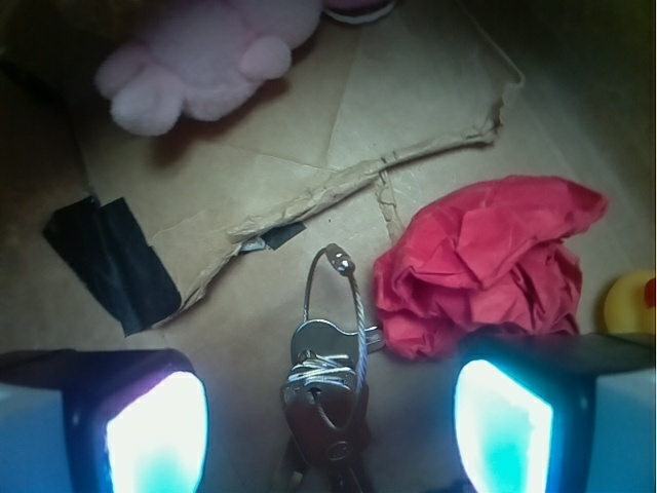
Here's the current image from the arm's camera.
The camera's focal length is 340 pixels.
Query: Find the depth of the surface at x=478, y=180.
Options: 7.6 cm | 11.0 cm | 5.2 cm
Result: 11.0 cm
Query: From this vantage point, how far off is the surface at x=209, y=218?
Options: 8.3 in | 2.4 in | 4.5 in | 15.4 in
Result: 4.5 in
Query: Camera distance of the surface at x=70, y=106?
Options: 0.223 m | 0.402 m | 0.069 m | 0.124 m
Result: 0.124 m
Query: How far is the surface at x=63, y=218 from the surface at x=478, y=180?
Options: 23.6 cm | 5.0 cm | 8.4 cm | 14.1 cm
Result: 14.1 cm
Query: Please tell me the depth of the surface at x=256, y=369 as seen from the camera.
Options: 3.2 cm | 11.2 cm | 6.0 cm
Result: 11.2 cm
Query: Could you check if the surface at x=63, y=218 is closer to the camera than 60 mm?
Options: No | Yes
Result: No
